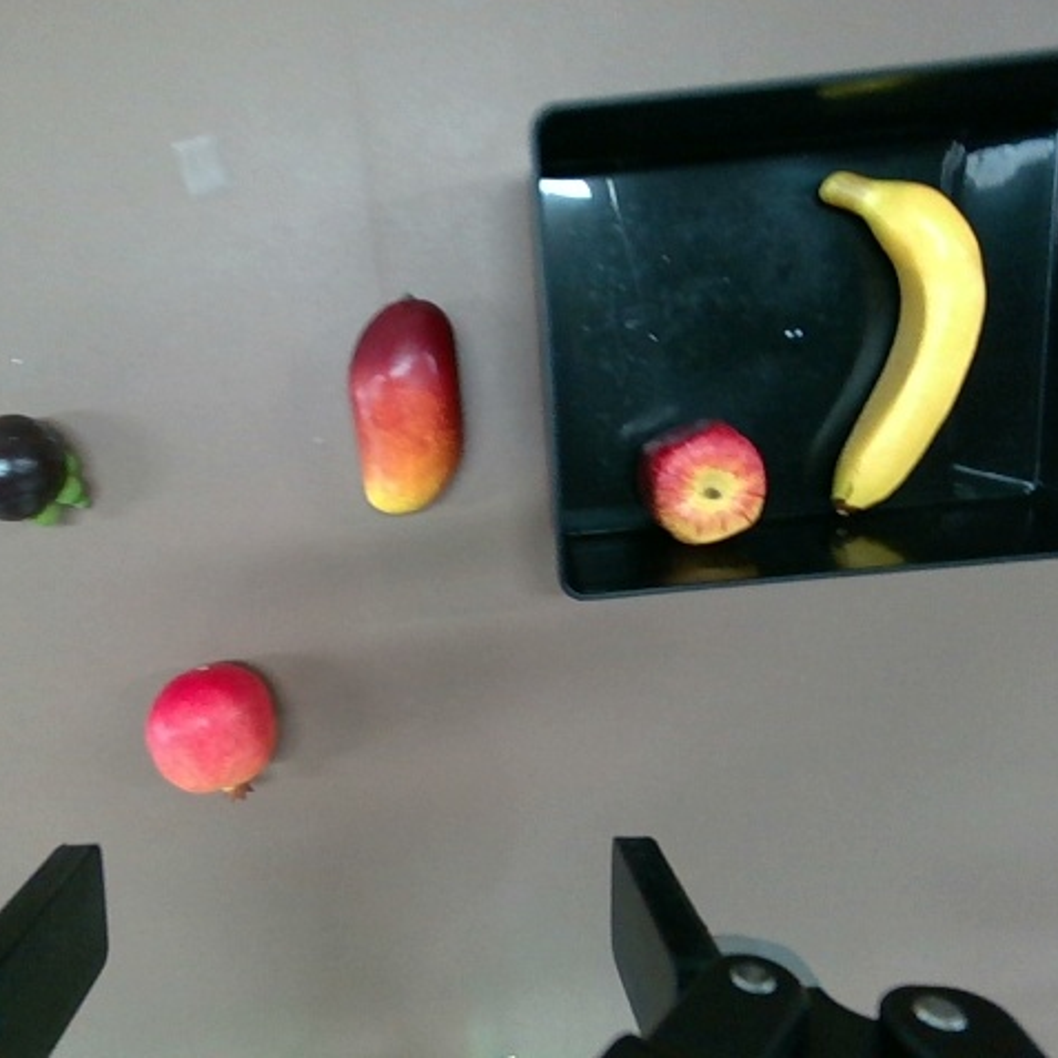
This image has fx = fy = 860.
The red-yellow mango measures 6 cm across.
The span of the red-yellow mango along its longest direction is 12 cm.
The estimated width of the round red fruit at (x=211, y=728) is 8 cm.
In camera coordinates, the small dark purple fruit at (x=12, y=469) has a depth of 49 cm.
